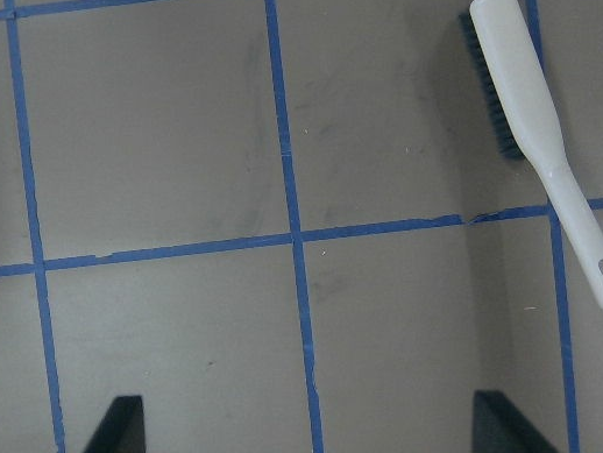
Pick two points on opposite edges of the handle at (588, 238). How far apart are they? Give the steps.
True span ≈ 2.2 cm
Edges: (573, 245), (601, 233)
Apparent span = sqrt((601 - 573)^2 + (245 - 233)^2) = 30 px
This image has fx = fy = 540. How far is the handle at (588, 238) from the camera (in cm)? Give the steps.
Depth = focal length * true span / apparent span = 540 * 2.2 / 30 = 39.6 cm
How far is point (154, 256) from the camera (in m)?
0.509
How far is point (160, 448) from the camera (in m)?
0.515
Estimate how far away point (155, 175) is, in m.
0.506
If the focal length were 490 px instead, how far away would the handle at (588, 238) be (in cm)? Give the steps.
Depth = focal length * true span / apparent span = 490 * 2.2 / 30 = 35.9 cm
